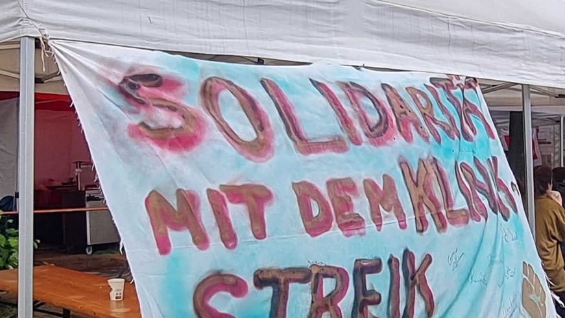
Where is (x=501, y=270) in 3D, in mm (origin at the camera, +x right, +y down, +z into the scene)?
(1137, 580, 3835)

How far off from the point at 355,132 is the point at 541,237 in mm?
3126

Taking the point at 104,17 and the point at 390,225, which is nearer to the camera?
the point at 104,17

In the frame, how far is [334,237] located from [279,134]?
0.49 meters

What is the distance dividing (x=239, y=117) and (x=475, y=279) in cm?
150

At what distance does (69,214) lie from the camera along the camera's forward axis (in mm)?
11182

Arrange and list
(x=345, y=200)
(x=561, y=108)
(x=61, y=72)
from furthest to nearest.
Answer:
(x=561, y=108) → (x=345, y=200) → (x=61, y=72)

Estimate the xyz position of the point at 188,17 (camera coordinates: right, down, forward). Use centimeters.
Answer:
(-37, -57, 308)

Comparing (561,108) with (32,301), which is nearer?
(32,301)

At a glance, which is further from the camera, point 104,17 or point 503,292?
point 503,292

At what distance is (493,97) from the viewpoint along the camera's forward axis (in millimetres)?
7361

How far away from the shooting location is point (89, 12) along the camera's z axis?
2.83 meters

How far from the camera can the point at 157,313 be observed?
103 inches

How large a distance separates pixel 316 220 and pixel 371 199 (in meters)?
0.35

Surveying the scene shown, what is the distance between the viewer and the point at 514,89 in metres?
6.59

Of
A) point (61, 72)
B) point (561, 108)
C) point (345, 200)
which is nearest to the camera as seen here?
point (61, 72)

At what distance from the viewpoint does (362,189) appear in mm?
3331

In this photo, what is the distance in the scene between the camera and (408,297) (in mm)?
3361

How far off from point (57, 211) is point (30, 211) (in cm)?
751

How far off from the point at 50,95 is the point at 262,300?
5124mm

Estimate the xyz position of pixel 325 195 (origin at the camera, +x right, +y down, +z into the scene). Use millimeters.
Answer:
(187, 152, 3189)

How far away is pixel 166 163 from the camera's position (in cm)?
279

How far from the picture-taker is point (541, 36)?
173 inches
